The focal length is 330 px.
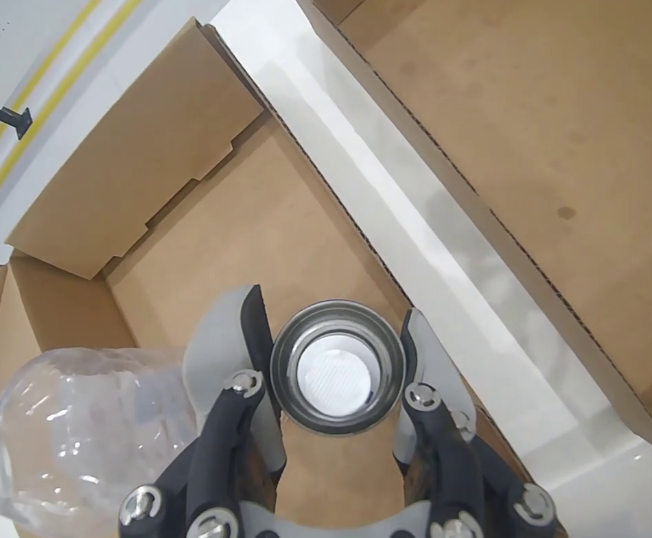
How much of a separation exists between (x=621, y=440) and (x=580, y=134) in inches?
6.66

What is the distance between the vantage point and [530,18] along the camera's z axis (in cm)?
20.3

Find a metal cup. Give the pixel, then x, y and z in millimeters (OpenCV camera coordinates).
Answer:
[333,378], at (3, 36, 105)

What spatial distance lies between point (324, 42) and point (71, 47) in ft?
7.302

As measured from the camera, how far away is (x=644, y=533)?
0.139 metres

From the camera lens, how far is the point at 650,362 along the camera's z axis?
0.154 metres

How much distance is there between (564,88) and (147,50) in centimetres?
186.5

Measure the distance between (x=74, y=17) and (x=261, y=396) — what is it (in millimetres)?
2456

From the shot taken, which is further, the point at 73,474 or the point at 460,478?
the point at 73,474

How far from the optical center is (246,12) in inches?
10.99

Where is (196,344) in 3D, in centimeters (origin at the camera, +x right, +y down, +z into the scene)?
(-4.3, 2.5, 10.6)

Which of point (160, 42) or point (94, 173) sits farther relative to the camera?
point (160, 42)

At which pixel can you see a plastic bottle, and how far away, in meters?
[95,417], 0.096 meters

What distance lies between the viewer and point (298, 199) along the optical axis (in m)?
0.236

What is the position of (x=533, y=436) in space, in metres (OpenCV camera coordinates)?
(0.117, 0.093, 0.167)

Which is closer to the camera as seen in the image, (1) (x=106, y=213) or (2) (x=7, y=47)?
(1) (x=106, y=213)

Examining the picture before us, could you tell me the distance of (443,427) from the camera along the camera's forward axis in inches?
3.07

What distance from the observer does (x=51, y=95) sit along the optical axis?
175.7cm

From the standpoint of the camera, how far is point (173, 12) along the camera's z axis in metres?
1.533
